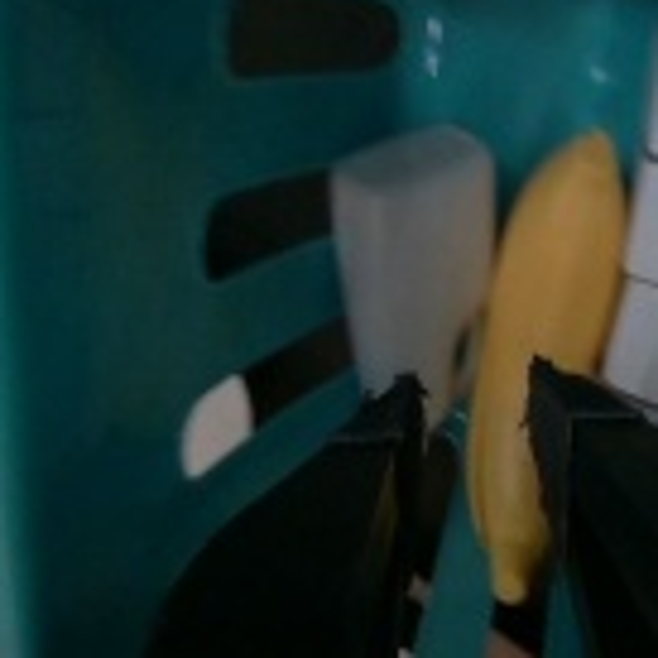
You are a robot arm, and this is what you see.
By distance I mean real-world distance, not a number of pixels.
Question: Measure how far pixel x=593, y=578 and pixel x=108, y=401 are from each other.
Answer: 91 millimeters

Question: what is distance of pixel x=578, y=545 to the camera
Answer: 117 millimeters

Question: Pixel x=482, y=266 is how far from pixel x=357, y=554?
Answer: 129 millimeters

